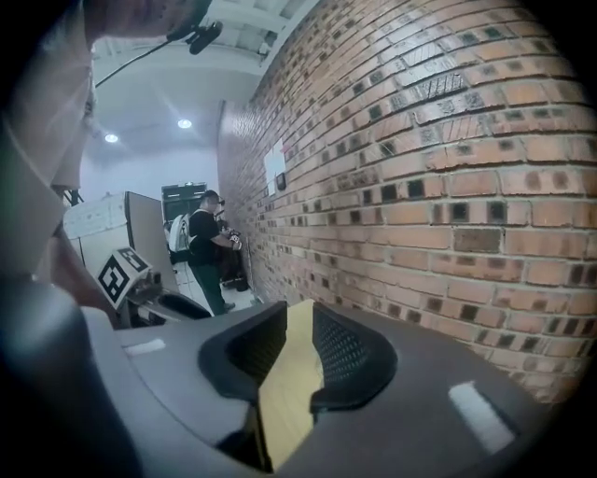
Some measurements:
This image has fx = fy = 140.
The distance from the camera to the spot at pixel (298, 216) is 28.6 in.
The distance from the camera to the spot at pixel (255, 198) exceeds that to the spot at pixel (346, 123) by 35.4 in.
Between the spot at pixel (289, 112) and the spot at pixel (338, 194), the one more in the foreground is the spot at pixel (338, 194).
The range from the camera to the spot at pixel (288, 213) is 32.0 in.
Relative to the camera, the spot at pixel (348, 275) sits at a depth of 20.3 in.
